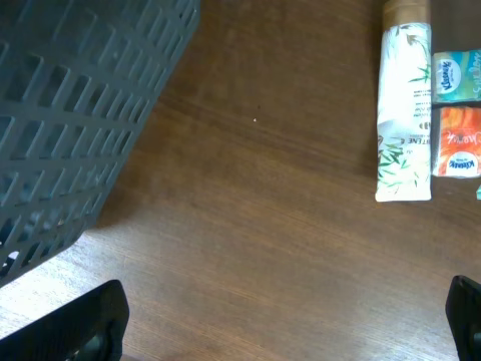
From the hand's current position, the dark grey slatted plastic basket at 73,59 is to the left.
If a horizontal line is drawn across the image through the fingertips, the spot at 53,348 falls below it.
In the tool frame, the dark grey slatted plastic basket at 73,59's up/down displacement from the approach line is 5.2 centimetres up.
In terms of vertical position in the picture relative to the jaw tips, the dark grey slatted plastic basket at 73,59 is further up.
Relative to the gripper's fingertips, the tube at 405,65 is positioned 11.6 centimetres right, 3.3 centimetres up and 27.6 centimetres forward.
